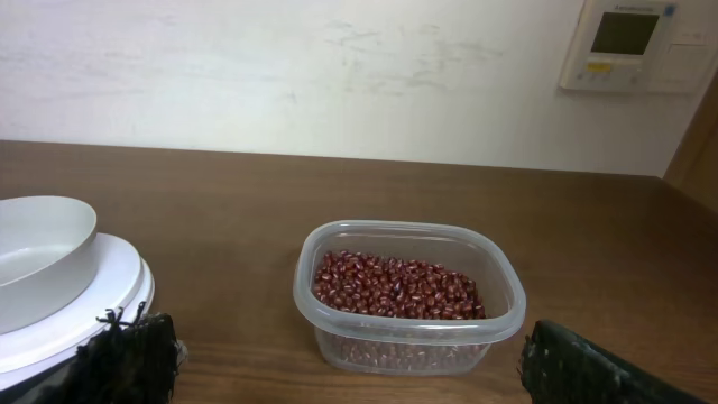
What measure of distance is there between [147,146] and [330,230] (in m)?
0.47

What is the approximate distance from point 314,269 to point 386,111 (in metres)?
0.37

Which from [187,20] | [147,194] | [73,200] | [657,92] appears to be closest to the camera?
[73,200]

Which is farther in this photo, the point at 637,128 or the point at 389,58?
the point at 637,128

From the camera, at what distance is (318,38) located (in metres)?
0.53

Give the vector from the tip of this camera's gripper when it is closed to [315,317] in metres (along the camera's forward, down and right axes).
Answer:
(0.133, 0.037, -0.025)

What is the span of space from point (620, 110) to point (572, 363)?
0.67 m

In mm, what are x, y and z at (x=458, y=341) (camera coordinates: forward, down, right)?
(224, 86, 63)

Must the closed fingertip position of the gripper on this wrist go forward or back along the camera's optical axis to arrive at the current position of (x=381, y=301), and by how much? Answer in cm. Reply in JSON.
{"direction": "forward", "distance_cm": 17.5}

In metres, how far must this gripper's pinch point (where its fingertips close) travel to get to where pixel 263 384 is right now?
0.20

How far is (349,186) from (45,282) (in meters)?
0.37

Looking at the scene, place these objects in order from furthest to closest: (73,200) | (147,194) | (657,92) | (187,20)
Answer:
(657,92) > (187,20) > (147,194) > (73,200)

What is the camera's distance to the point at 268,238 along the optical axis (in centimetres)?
41.3

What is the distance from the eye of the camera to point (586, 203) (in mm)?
539

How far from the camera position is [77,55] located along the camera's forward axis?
21.32 inches

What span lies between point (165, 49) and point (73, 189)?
23.6 cm

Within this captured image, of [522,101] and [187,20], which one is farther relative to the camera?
[522,101]

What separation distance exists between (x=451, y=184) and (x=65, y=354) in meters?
0.49

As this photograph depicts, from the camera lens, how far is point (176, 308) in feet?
1.04

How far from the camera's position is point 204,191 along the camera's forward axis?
0.49 m

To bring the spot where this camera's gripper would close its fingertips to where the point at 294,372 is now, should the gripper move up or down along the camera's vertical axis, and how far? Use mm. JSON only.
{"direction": "down", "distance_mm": 92}

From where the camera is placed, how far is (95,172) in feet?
1.71

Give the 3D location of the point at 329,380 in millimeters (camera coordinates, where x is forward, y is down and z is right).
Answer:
(266, 132, -20)

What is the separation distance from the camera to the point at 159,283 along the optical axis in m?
0.34

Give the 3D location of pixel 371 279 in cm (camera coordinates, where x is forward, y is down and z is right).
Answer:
(28.7, 6.2, 1.3)

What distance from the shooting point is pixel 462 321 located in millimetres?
227

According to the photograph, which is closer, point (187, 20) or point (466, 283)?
point (466, 283)
